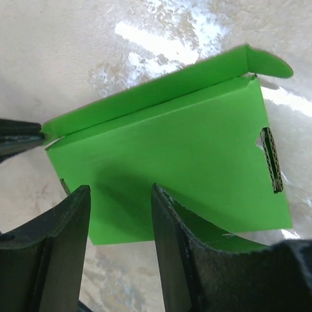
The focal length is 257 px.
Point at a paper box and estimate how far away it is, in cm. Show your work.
Pixel: (182, 149)
Edges: (47, 156), (272, 136)
Span in pixels = √((272 - 47)² + (156 - 136)²) = 226 px
Actual span ≈ 13.0 cm
Distance = focal length × actual span / span in pixels = 257 × 13.0 / 226 = 14.8 cm
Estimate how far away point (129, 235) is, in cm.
17.3
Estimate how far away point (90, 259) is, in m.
0.220
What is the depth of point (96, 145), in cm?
15.6
